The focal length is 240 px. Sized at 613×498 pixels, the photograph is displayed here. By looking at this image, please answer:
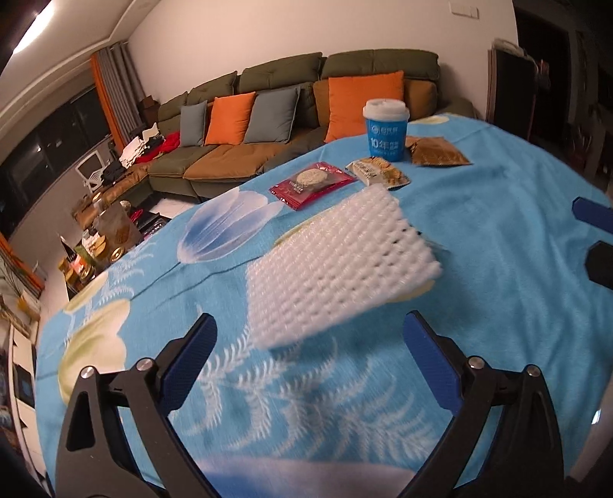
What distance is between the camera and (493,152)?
0.275 meters

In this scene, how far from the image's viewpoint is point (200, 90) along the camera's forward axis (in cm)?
170.5

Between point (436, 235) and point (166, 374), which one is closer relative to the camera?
point (166, 374)

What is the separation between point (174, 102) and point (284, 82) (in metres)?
1.573

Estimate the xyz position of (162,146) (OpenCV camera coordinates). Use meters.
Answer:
(-1.520, -1.059, 1.937)

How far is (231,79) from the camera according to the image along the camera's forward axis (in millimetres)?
1528

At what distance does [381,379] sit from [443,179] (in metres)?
0.237

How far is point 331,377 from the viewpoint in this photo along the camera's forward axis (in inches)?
5.08

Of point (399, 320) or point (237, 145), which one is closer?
point (399, 320)

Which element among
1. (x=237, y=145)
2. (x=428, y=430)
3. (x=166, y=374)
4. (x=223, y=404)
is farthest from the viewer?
(x=237, y=145)

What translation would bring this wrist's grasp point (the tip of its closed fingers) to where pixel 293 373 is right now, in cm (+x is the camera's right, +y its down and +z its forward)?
(-1.0, 4.4, 0.4)

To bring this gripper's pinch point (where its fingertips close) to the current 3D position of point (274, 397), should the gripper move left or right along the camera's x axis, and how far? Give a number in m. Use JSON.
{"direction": "left", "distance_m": 0.021}

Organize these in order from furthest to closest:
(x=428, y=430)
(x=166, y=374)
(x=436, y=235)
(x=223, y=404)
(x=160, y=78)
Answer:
(x=160, y=78) > (x=436, y=235) > (x=223, y=404) > (x=428, y=430) > (x=166, y=374)

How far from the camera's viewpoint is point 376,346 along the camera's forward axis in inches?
5.42

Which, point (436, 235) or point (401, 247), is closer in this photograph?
point (401, 247)

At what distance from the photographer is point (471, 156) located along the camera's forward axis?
0.275 m

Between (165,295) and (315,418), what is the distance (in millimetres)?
175

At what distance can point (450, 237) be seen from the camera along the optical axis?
185mm

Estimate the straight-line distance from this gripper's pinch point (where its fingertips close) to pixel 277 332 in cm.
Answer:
3.0

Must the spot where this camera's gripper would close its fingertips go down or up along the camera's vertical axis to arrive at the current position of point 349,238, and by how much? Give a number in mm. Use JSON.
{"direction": "up", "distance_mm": 42}

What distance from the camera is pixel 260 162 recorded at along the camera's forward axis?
3.840 ft

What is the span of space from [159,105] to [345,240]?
3706 millimetres

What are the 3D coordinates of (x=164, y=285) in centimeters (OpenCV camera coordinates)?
(-14.7, 3.7, 20.6)

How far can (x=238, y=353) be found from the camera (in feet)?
0.489

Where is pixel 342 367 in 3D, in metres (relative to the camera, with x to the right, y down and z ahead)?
(0.021, 0.074, 0.133)

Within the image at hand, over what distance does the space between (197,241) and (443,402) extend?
0.257 m

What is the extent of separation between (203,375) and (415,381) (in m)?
0.142
